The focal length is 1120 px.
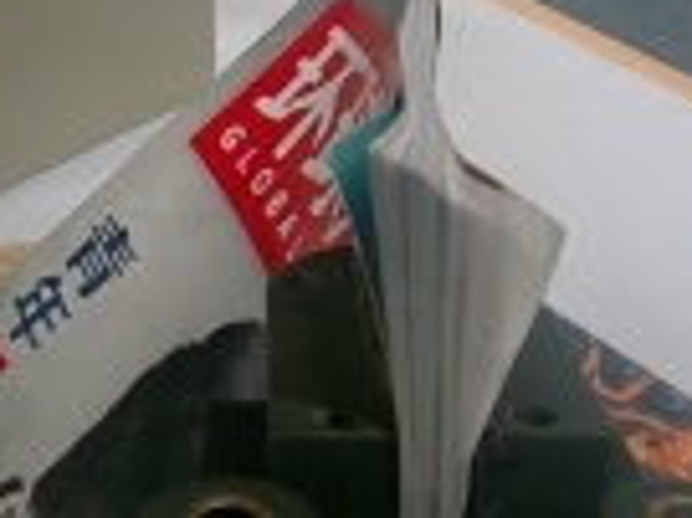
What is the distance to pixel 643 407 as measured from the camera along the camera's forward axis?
331 mm

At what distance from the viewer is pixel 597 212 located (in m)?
0.432

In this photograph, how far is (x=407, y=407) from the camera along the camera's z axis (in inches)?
3.19

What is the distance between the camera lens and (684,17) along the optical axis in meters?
1.749

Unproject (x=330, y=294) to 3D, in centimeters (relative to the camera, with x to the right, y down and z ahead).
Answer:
(-0.1, 0.3, 10.1)

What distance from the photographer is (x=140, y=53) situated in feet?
1.411

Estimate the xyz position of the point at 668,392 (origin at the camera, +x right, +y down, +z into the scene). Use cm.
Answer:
(9.6, 4.0, 33.6)

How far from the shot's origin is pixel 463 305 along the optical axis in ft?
0.271

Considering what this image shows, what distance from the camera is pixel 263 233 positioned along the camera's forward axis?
0.164 metres

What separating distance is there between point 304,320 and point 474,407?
2.0 centimetres

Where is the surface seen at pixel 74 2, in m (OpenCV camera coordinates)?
(-0.097, -0.091, 0.393)

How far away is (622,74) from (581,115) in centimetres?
4.1

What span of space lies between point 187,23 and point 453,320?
0.376m

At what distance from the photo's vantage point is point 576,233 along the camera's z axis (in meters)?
0.423

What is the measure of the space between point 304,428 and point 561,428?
18 mm

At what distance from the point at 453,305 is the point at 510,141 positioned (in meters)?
0.388

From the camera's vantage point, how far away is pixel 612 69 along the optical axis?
0.504 metres
